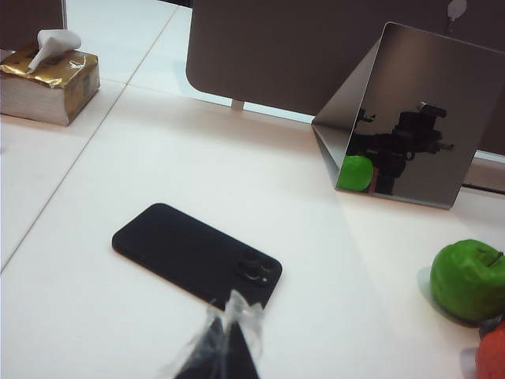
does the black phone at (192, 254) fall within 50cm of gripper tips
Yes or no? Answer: Yes
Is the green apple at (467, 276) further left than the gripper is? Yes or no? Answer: No
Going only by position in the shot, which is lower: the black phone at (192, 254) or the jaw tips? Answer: The jaw tips
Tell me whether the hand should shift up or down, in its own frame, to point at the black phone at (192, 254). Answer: down
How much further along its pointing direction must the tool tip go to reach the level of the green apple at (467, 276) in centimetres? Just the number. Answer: 20.6
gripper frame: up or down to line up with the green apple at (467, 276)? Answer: down
